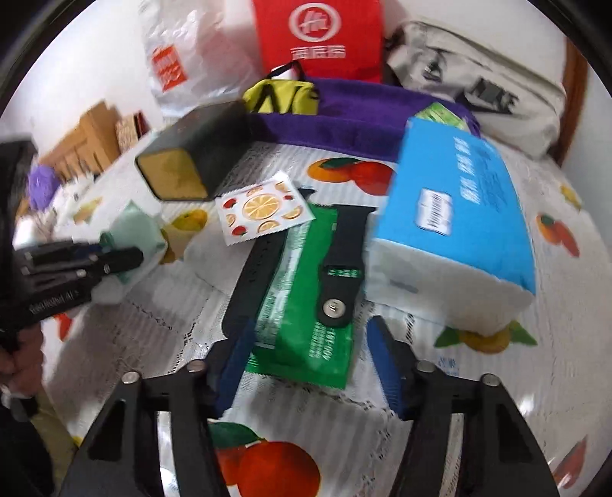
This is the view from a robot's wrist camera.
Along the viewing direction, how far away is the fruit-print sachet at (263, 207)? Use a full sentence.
Seen from the camera, the fruit-print sachet at (263, 207) lies at a depth of 17.2cm.
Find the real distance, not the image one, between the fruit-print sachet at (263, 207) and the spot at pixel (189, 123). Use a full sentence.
The distance of the fruit-print sachet at (263, 207) from the spot at pixel (189, 123) is about 13.0cm.
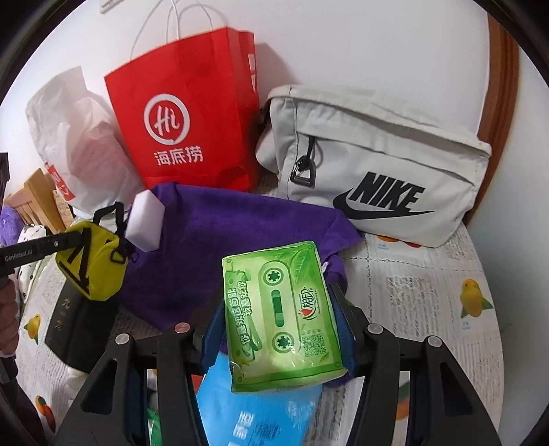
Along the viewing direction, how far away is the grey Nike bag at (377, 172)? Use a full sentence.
Seen from the camera, the grey Nike bag at (377, 172) lies at a depth of 22.1cm.
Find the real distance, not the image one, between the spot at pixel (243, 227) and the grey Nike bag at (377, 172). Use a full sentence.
The distance of the spot at pixel (243, 227) from the grey Nike bag at (377, 172) is about 19.6cm.
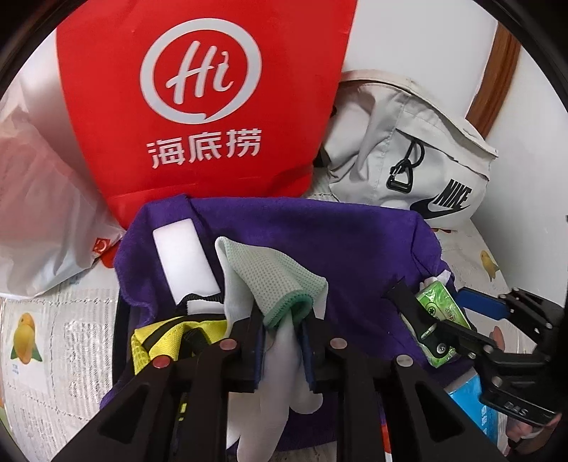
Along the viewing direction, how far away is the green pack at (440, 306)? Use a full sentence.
Seen from the camera, the green pack at (440, 306) lies at a depth of 16.1cm.
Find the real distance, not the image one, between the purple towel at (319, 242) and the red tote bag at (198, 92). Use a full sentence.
The distance of the purple towel at (319, 242) from the red tote bag at (198, 92) is about 18.2cm.
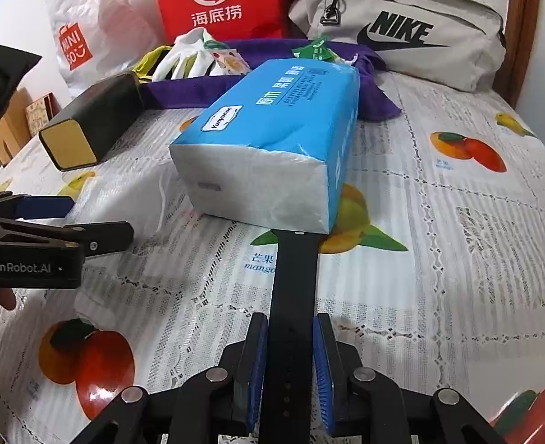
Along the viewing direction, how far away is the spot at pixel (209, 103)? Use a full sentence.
Seen from the camera, the spot at pixel (209, 103) lies at a depth of 29.2cm.
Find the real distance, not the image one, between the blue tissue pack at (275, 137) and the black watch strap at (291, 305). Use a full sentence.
The distance of the blue tissue pack at (275, 137) from the black watch strap at (291, 305) is about 8.0cm.
